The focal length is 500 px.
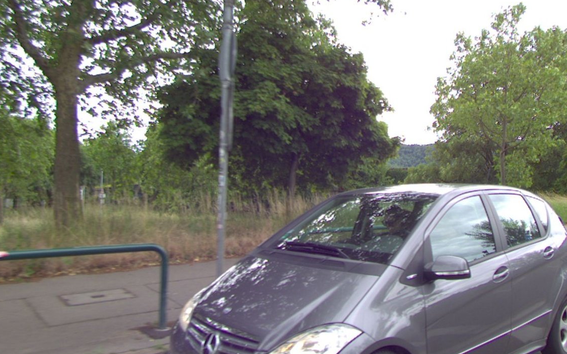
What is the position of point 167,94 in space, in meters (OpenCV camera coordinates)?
(-2.51, -1.73, 11.08)

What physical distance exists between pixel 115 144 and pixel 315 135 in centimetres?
648

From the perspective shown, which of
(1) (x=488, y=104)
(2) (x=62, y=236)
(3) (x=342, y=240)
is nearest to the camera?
(3) (x=342, y=240)

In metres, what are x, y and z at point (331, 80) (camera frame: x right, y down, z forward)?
(0.98, -1.90, 10.17)

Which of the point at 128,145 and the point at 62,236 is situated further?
the point at 128,145

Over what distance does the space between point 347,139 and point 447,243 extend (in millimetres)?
7910

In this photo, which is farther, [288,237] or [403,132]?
[403,132]

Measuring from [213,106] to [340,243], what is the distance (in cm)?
607

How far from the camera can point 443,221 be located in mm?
3385

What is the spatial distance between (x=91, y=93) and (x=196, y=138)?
6.71 meters

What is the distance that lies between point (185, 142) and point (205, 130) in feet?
1.77

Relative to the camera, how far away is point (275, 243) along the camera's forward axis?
428 cm

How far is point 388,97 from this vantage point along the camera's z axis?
38.7 ft

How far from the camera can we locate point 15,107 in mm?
14712

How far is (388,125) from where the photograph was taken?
45.8 ft

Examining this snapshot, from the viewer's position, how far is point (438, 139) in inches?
1416

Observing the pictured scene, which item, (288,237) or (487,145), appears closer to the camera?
(288,237)

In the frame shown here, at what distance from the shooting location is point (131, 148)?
15.3 m

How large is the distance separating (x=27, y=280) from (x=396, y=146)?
883cm

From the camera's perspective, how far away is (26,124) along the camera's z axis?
15.0 meters

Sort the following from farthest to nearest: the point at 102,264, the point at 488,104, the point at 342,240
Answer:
the point at 488,104, the point at 102,264, the point at 342,240

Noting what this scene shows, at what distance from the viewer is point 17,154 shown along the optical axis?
1626 centimetres

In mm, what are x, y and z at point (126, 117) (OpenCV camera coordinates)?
(-4519, -1644, 14749)
